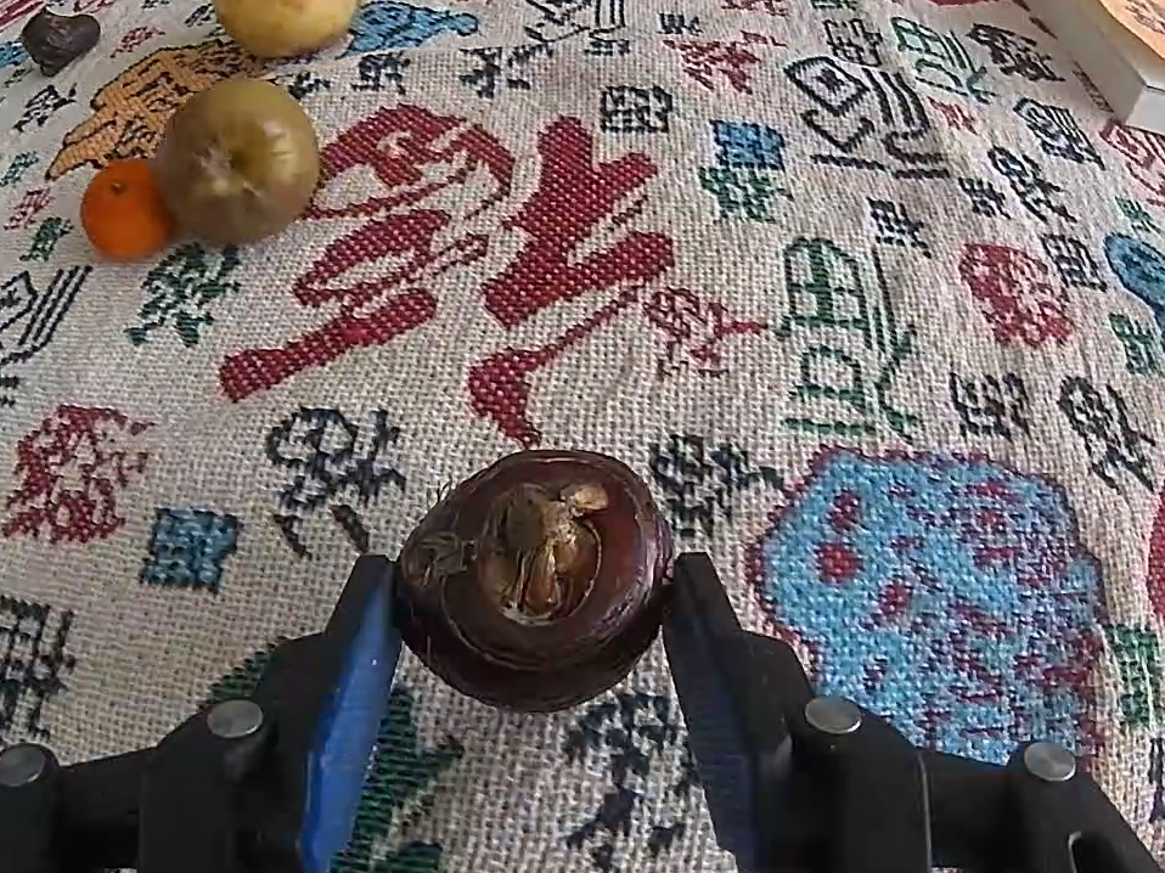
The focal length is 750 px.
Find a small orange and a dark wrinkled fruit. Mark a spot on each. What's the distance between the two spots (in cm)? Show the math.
Small orange: pixel (128, 224), depth ≈ 19.8 cm
Dark wrinkled fruit: pixel (533, 575), depth ≈ 10.1 cm
Offset in the image plane ≈ 14.1 cm
Depth offset = 19.8 − 10.1 = 9.7 cm
Straight-line distance = √(offset in the image plane² + depth offset²) = √(14.1² + 9.7²) = 17.1 cm
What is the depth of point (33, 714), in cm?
13.2
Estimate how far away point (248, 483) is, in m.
0.164
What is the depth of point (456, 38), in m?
0.273
